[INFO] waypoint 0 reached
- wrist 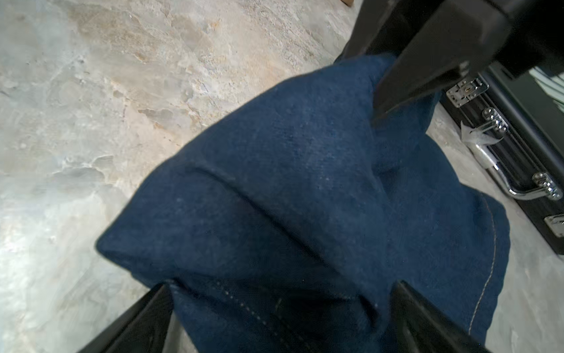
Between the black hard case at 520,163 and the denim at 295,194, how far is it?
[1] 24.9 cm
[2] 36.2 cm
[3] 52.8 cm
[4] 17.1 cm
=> 2
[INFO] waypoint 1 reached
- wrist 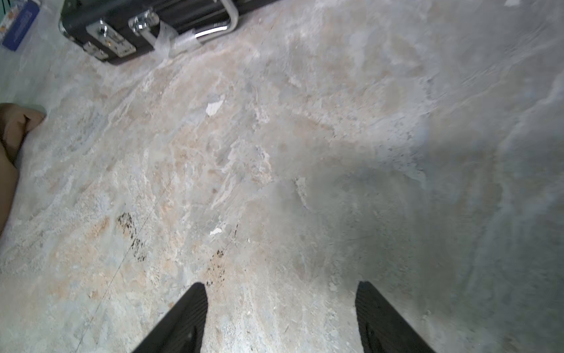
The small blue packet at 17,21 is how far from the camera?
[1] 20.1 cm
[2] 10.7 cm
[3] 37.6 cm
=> 3
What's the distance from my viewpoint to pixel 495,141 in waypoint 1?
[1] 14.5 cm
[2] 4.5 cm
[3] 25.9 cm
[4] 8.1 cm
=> 1
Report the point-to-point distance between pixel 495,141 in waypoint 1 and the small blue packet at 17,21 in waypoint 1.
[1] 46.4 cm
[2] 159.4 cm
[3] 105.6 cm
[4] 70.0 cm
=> 4
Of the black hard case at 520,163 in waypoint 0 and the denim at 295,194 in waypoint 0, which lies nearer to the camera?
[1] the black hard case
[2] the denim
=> 2
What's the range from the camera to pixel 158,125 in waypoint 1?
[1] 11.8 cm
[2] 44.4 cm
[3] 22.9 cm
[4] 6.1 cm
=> 3
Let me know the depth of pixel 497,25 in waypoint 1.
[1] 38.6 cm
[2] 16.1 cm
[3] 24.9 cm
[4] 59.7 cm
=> 2
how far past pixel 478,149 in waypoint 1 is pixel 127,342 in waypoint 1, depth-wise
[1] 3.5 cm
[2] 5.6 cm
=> 1
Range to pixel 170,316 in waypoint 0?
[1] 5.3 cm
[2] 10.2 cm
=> 2
